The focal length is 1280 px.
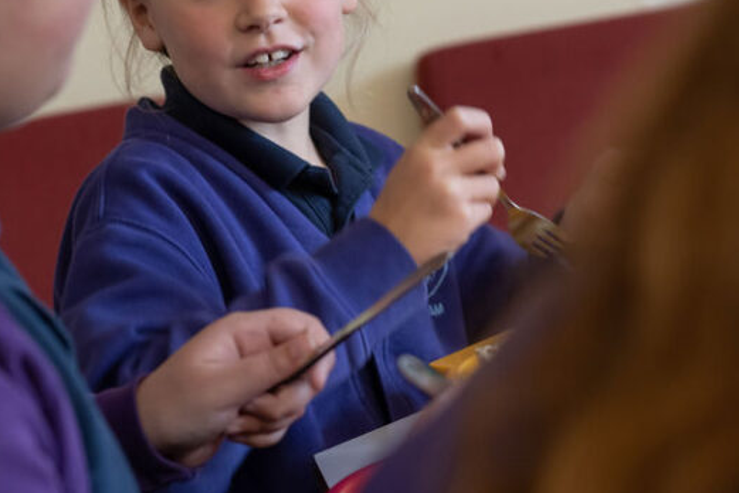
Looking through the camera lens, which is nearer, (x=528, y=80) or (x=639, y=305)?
(x=639, y=305)

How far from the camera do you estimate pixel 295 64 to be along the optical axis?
106cm

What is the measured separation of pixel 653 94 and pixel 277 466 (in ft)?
2.19

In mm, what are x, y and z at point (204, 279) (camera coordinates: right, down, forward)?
(-122, 25, 944)

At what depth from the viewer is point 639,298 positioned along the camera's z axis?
0.29 metres

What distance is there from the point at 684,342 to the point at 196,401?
51 cm

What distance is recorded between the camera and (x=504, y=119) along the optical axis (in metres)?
1.99

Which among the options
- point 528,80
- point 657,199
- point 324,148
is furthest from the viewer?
point 528,80

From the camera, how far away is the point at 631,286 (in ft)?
0.96

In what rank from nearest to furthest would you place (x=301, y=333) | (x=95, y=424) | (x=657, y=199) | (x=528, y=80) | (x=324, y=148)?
(x=657, y=199) → (x=95, y=424) → (x=301, y=333) → (x=324, y=148) → (x=528, y=80)

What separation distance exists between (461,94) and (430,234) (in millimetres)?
1200

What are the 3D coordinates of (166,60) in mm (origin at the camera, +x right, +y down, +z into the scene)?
(-198, -182, 1229)

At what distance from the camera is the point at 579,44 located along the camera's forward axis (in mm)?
1996

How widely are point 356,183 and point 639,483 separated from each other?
0.83 metres

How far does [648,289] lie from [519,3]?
189cm

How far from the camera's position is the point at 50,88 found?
644mm

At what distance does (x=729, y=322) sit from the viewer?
28 cm

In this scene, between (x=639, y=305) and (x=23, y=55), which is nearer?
(x=639, y=305)

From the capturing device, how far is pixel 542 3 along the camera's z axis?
2.12 meters

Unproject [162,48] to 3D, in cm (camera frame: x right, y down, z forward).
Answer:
(-18, -17, 111)

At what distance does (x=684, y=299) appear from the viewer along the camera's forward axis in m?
0.28

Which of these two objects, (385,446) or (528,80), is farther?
(528,80)
